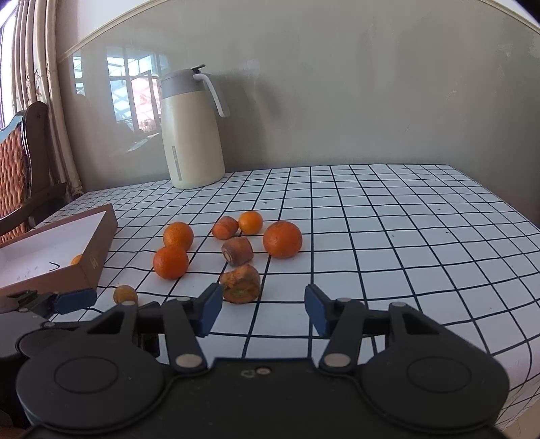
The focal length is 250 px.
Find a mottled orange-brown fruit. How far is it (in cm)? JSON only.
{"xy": [282, 239], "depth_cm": 26.4}
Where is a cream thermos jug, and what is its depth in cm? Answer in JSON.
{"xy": [192, 144], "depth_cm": 50.9}
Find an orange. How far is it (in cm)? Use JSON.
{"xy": [171, 262], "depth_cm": 25.3}
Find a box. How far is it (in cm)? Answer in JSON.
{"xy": [57, 247], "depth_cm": 36.8}
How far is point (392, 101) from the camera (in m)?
0.507
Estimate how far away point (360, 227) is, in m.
0.314
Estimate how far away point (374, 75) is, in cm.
48.7
